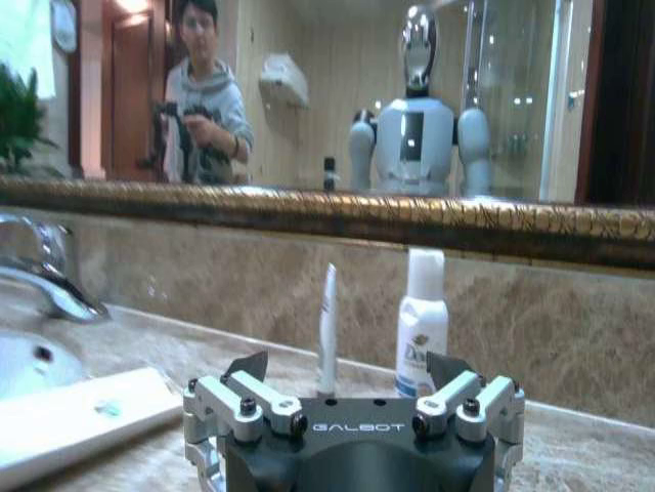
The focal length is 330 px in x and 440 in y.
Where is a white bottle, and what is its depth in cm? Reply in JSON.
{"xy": [424, 312], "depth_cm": 25.5}
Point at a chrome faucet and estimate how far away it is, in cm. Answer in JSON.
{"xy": [44, 274], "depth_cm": 51.5}
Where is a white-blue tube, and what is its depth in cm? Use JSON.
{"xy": [329, 308], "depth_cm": 35.0}
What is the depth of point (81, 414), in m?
0.26
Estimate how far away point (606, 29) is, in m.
1.25
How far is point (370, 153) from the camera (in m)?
1.33
